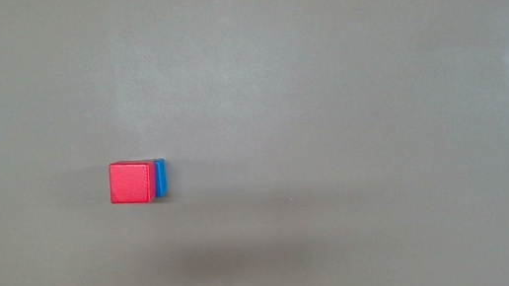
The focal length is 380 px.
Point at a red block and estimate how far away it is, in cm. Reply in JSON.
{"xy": [131, 178], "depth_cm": 46.7}
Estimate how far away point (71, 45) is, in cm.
53.1
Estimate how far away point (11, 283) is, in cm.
59.2
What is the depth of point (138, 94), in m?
0.541
